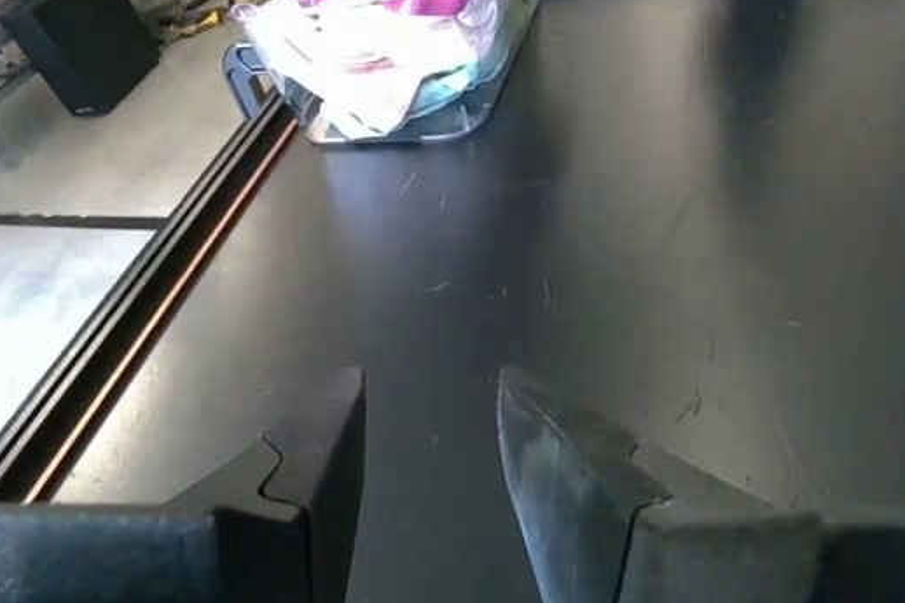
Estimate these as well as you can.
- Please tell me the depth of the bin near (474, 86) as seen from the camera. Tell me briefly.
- About 38.5 centimetres from the camera.
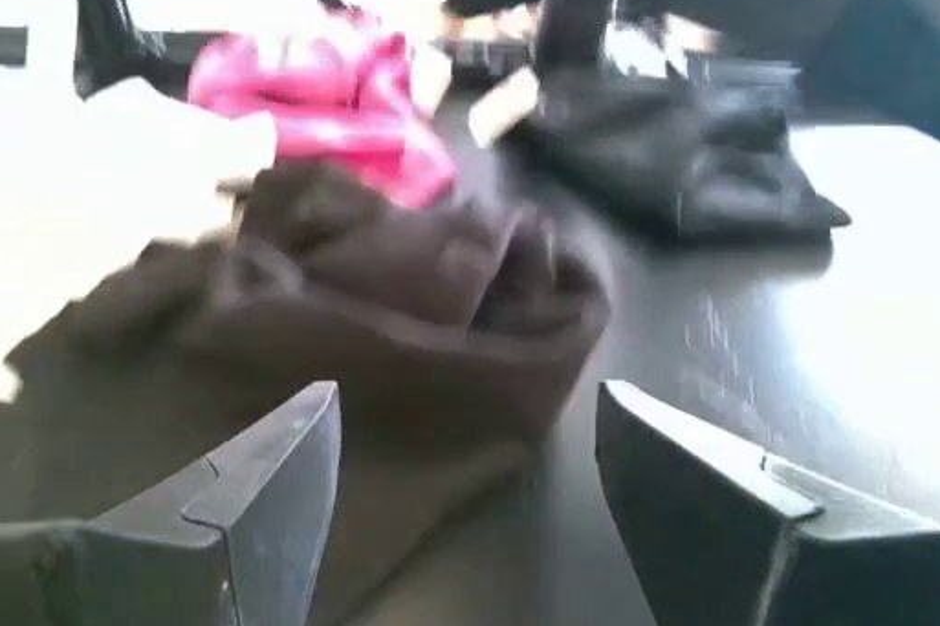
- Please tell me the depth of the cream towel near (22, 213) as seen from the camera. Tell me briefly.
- About 27.1 centimetres from the camera.
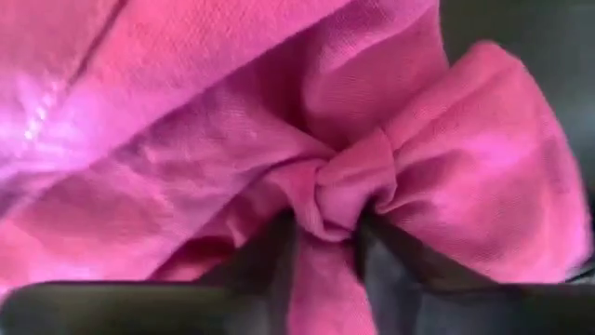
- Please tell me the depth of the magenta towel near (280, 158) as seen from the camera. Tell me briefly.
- About 9.3 centimetres from the camera.
